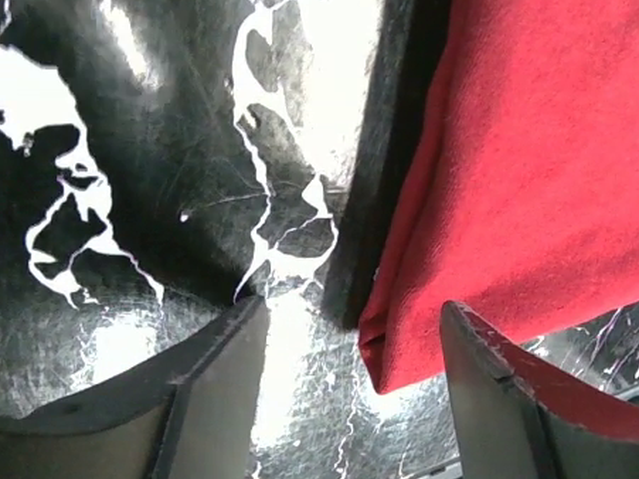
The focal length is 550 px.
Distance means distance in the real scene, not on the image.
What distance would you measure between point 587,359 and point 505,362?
22.6 cm

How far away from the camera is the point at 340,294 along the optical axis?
0.17m

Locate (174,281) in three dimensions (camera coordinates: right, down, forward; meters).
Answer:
(-0.035, 0.010, 0.136)

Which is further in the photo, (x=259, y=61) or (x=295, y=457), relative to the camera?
(x=295, y=457)

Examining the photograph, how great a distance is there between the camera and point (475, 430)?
0.11 meters

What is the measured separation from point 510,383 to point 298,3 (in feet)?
0.28

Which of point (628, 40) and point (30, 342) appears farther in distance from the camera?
point (628, 40)

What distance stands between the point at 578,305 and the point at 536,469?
0.16 m

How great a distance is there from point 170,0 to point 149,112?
0.071 feet

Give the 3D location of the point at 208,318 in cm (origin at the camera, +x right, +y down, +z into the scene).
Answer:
(-2.9, 2.1, 14.7)

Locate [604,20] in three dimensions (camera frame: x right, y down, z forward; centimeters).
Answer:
(7.5, -5.8, 14.0)

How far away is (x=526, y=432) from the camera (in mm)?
74

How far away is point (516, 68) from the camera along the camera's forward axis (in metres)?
0.13

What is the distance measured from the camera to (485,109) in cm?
13.5

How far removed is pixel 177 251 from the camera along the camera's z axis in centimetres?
13.2

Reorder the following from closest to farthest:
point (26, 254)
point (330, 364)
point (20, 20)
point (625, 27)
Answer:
point (20, 20), point (26, 254), point (625, 27), point (330, 364)

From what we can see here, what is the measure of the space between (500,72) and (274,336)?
9.5 cm

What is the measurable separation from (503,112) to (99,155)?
0.316 feet

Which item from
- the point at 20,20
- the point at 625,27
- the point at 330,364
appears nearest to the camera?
the point at 20,20

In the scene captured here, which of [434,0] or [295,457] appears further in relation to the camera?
[295,457]

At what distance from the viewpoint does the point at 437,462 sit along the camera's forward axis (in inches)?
10.38

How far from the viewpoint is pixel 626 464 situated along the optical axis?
4.6 centimetres

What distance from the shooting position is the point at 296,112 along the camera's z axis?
127 mm
